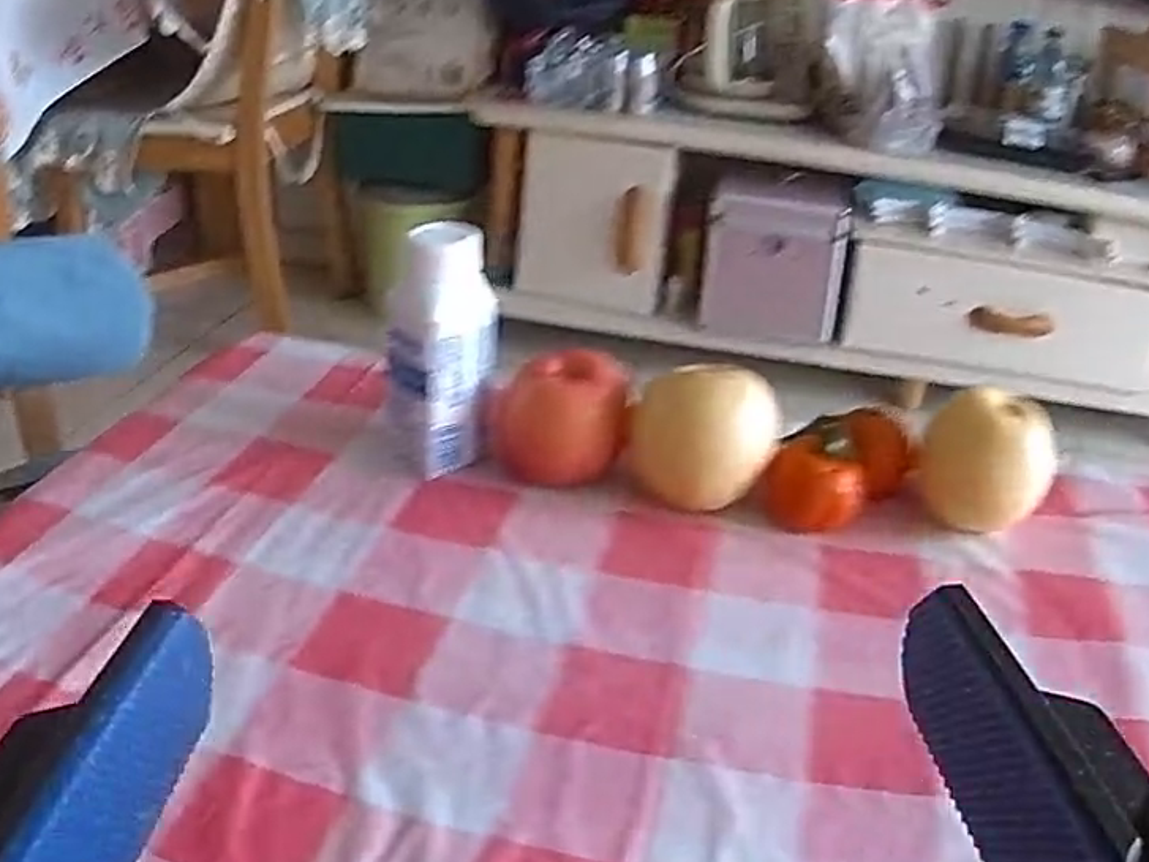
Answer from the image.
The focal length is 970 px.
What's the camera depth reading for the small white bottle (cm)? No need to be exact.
About 50 cm
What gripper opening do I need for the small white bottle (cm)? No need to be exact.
About 6 cm
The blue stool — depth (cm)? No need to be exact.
About 77 cm
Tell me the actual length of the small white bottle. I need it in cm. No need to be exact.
About 14 cm
